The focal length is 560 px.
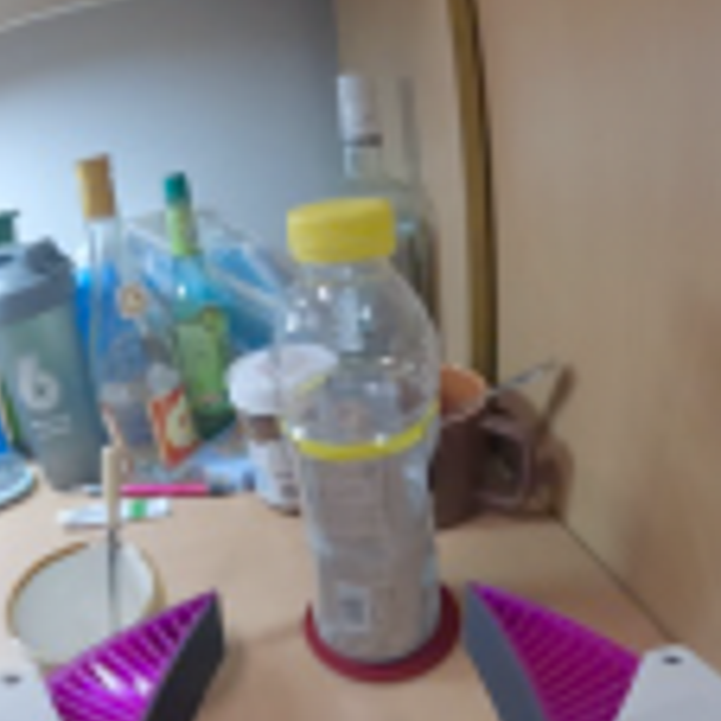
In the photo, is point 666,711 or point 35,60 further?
point 35,60

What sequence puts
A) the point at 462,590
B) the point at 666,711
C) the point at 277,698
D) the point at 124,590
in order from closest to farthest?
the point at 666,711
the point at 277,698
the point at 124,590
the point at 462,590

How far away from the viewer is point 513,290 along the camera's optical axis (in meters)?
0.39

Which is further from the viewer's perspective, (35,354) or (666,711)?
(35,354)

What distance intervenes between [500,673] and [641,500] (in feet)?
0.75

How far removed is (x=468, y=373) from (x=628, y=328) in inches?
5.51

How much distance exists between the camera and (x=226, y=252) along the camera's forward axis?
0.49 meters

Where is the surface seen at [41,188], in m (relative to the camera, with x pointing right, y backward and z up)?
(-0.410, -0.612, 0.227)

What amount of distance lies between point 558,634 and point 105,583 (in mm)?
279

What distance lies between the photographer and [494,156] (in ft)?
1.19

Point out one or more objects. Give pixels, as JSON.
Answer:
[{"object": "clear plastic water bottle", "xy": [366, 437]}]

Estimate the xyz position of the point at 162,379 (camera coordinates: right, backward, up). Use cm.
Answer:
(-16.4, -44.4, -1.5)

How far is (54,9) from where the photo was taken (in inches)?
16.67

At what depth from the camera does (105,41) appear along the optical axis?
57.2 cm

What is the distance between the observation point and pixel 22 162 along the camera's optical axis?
590 mm

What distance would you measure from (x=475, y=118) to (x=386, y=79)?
0.477 feet

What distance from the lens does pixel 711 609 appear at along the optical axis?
235 millimetres

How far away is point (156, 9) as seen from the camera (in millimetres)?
578
